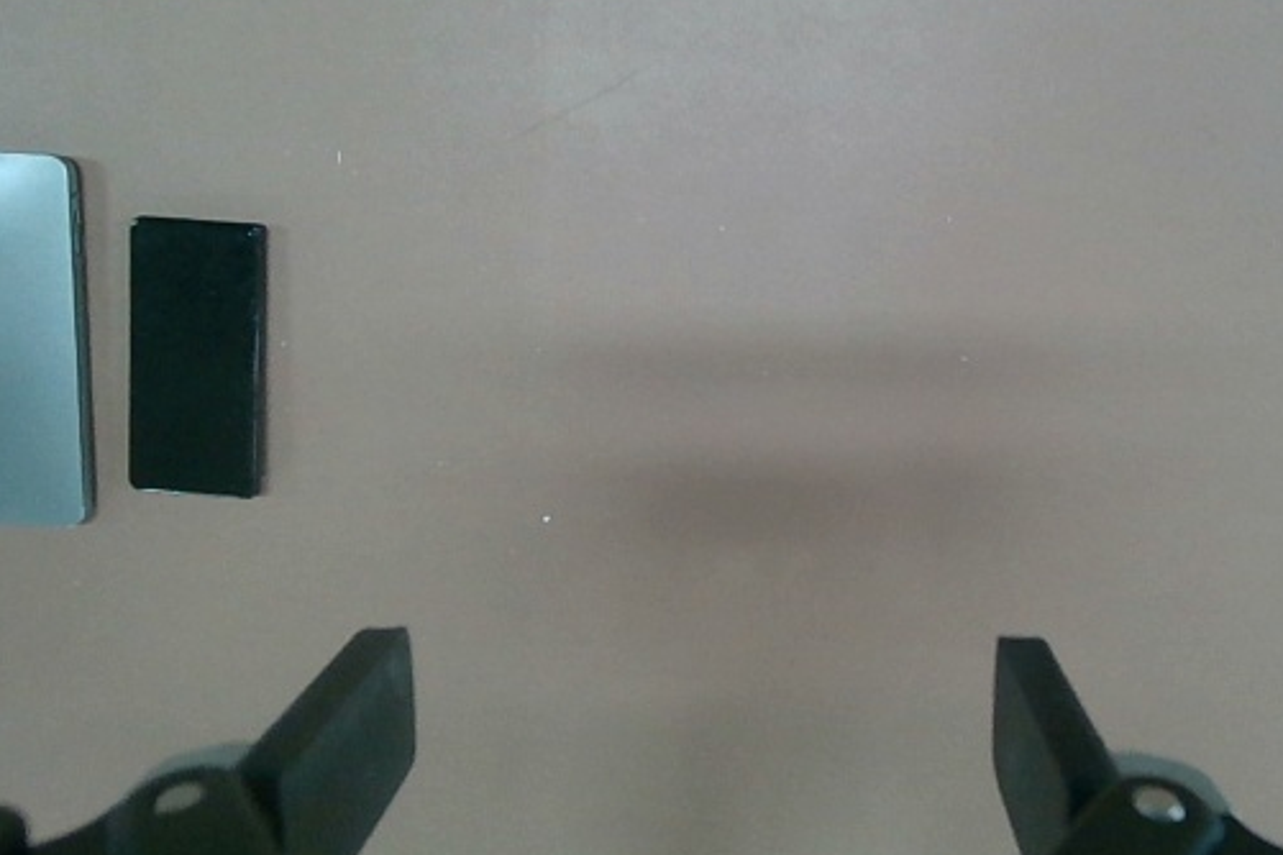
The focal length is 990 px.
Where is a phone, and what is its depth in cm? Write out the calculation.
Position in the image: (195, 270)
Edge pixels: (196, 492), (199, 221)
Span in pixels = √((199 − 196)² + (492 − 221)²) = 271 px
Real span ≈ 15.6 cm
Depth = focal length × real span ÷ span in pixels = 990 × 15.6 ÷ 271 = 57.0 cm
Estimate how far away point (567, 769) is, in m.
0.598
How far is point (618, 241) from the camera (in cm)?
55.6
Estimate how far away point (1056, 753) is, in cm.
11.5
